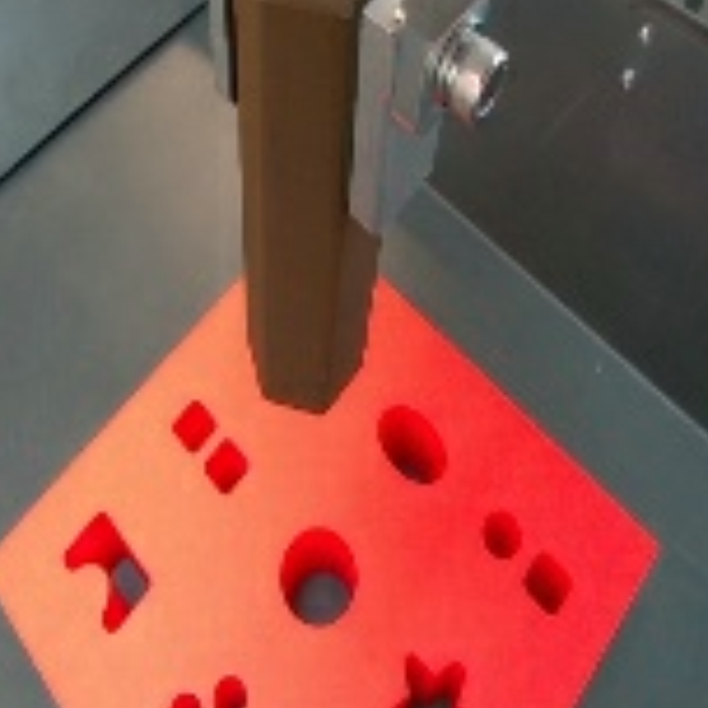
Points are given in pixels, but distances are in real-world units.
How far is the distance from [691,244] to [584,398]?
0.09 meters

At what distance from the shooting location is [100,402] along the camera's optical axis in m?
0.43

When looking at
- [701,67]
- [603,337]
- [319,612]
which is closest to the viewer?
[701,67]

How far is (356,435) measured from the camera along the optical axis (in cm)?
37.0

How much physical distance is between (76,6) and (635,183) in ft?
1.29

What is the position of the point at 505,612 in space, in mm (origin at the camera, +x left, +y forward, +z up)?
(-66, 339, -85)

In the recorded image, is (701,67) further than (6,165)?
No

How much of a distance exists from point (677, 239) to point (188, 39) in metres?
0.37

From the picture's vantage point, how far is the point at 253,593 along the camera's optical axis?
338mm

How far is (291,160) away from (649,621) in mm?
324

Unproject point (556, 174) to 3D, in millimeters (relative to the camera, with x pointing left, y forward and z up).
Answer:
(-115, 423, 78)

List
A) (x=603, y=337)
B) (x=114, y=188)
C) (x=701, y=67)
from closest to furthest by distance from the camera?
(x=701, y=67), (x=603, y=337), (x=114, y=188)

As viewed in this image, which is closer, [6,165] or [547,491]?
[547,491]

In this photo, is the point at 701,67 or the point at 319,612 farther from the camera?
the point at 319,612

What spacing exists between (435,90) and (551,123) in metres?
0.32

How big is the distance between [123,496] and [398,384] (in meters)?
0.14

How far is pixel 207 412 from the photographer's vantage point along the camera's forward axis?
37.5 cm

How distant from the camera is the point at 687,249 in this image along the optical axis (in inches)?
15.18

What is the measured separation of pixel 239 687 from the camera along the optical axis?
32.9cm

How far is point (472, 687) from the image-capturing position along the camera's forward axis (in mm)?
327

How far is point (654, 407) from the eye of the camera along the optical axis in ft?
1.42

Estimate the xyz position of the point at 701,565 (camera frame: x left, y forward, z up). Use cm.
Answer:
(-17.7, 40.0, -8.1)

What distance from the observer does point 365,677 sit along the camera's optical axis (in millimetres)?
326
